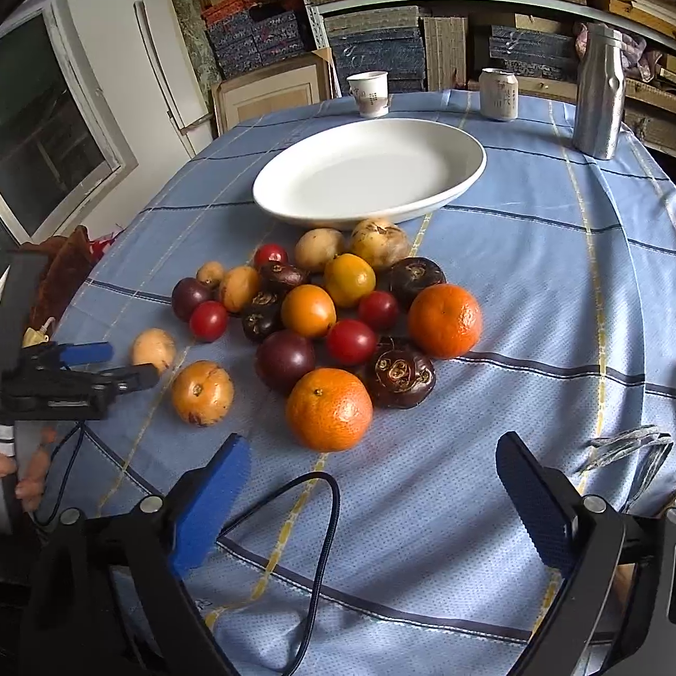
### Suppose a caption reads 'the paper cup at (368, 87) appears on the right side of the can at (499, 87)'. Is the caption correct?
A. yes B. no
B

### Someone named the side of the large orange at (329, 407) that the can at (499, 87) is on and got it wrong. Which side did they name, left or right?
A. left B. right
A

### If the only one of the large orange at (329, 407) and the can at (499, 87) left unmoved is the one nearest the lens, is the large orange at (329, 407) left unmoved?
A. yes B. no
A

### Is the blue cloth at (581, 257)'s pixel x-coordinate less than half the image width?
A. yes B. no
B

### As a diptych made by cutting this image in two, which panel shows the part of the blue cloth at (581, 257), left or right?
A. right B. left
A

